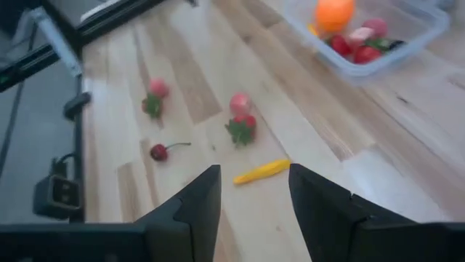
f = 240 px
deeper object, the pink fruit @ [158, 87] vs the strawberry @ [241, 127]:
pink fruit
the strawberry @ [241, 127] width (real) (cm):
3.4
